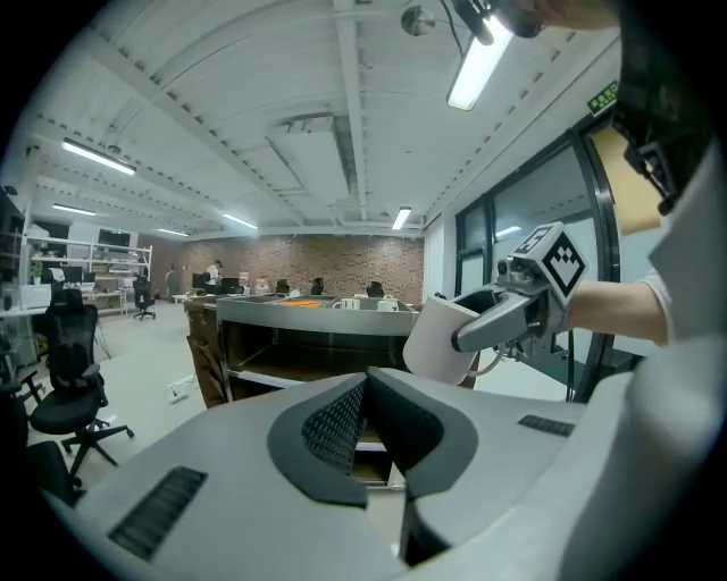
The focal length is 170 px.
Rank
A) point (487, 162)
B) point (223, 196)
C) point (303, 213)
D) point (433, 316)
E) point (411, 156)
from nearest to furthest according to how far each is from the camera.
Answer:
point (433, 316) → point (487, 162) → point (411, 156) → point (223, 196) → point (303, 213)

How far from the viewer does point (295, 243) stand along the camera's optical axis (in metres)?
4.614

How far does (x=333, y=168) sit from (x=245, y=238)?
4229 mm

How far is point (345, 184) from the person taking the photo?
2288 mm

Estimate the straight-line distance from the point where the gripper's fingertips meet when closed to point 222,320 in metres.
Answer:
0.752

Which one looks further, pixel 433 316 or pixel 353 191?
pixel 353 191

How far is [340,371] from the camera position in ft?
2.374

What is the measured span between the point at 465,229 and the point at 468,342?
150.27 inches

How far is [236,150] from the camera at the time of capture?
163.8 cm

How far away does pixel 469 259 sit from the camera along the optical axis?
2977 millimetres

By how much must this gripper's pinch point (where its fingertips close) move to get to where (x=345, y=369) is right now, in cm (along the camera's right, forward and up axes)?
(-10.2, 64.0, -32.4)

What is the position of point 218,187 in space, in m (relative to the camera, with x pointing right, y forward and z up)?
(-2.898, 2.463, 1.982)

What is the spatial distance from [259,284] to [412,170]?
4.624m

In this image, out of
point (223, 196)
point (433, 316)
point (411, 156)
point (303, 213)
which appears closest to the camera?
point (433, 316)

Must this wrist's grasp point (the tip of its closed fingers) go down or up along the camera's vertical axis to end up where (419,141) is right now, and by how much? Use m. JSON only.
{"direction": "up", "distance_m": 1.889}

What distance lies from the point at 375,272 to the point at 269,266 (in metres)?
3.068

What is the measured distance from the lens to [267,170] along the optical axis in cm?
225.5

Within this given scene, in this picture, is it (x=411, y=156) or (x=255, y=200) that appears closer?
(x=411, y=156)

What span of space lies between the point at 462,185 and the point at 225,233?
251.82 inches

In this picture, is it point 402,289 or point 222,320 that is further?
point 402,289

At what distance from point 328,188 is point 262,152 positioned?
1.109 meters

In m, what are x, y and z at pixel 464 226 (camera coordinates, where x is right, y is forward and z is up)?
(2.027, 3.170, 1.289)

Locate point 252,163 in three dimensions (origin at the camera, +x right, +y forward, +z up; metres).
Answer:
(-1.743, 2.009, 1.918)

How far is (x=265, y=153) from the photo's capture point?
1.838 metres

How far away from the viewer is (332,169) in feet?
6.287

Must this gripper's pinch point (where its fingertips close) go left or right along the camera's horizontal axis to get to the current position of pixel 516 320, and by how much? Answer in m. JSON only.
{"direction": "right", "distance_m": 0.128}

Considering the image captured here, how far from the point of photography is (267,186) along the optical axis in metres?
2.682
